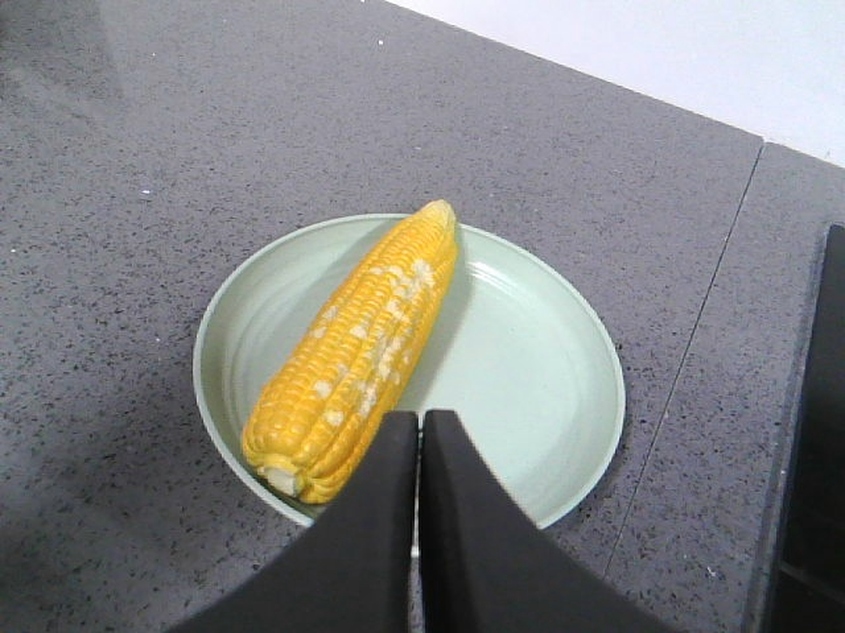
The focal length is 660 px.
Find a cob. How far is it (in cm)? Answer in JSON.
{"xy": [312, 425], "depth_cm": 24.6}
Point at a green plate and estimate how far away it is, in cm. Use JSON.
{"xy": [520, 355], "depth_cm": 32.3}
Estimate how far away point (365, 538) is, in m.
0.076
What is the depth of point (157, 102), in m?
0.452
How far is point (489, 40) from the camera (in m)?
0.600
